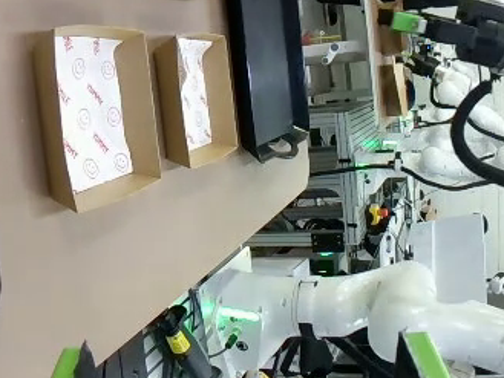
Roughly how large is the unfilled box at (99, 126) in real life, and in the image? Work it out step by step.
True size: about 15.5 cm
Edge pixels: (86, 25), (109, 203)
Apparent size = sqrt((109 - 86)^2 + (203 - 25)^2) = 179 px
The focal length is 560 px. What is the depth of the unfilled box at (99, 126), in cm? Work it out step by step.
Depth = focal length * true size / apparent size = 560 * 15.5 / 179 = 48.5 cm
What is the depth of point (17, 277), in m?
0.38
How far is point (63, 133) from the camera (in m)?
0.40
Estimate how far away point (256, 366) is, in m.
1.04
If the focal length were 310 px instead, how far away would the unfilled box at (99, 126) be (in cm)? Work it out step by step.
Depth = focal length * true size / apparent size = 310 * 15.5 / 179 = 26.8 cm
